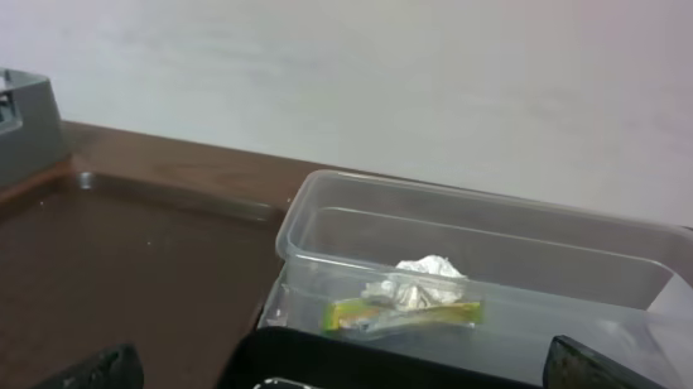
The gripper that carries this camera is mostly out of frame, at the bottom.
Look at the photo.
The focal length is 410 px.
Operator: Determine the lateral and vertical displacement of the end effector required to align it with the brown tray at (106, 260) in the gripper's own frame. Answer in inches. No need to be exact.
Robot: It's 8 in to the left and 4 in down in the gripper's frame.
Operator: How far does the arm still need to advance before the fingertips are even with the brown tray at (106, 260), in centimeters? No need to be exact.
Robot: 25 cm along the approach axis.
